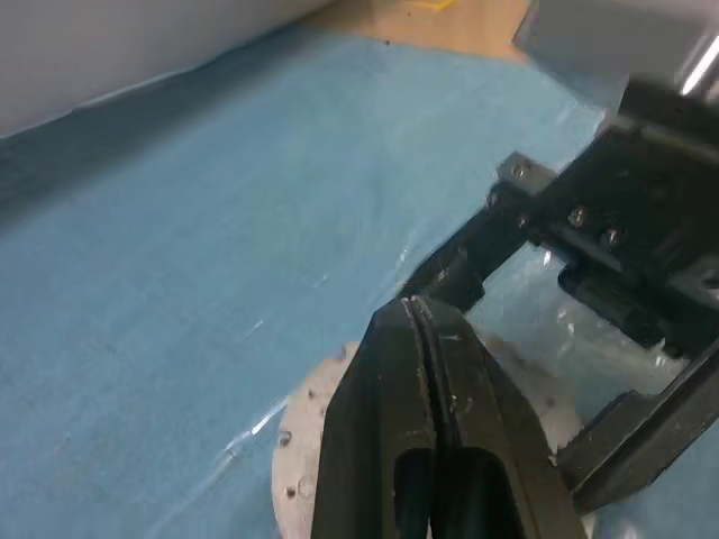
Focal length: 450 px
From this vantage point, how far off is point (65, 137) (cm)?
It's 39.9 centimetres away.
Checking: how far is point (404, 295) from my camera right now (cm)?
14.5 centimetres.
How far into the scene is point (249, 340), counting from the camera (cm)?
Estimated at 21.2 centimetres.
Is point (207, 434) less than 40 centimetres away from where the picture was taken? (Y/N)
Y.
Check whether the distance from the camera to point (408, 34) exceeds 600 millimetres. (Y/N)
N.
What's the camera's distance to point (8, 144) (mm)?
It's roughly 403 millimetres from the lens.
